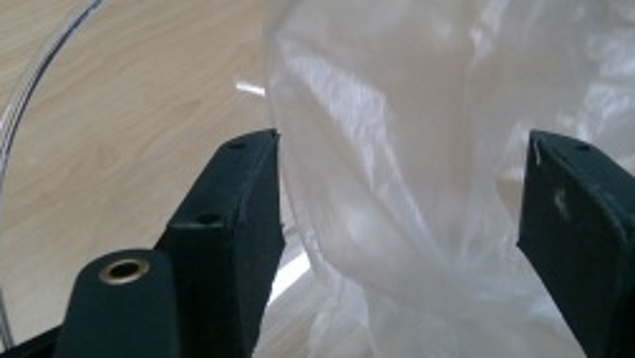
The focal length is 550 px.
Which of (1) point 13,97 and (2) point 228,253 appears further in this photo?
(1) point 13,97

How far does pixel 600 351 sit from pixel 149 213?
23.0 cm

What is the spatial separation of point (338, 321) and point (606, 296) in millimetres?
177

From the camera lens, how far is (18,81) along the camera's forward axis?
315mm

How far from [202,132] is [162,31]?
0.09 meters

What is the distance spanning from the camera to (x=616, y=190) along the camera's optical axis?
76mm

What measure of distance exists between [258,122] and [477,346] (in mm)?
162

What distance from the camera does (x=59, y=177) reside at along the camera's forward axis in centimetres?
28.1

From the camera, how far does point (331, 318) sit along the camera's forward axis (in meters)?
0.24

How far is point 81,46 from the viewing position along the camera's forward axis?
33.2cm

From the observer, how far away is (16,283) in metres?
0.25

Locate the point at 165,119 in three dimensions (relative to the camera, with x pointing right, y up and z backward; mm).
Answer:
(-83, 33, -302)

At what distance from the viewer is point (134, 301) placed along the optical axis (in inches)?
2.50

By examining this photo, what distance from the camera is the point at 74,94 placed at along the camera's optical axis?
31.1 centimetres

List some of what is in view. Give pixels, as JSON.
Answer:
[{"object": "bag", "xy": [406, 94]}]

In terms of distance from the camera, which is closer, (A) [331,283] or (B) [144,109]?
(A) [331,283]

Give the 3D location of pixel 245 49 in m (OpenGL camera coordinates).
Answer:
(-0.044, 0.080, -0.334)

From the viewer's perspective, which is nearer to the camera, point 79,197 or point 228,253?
point 228,253
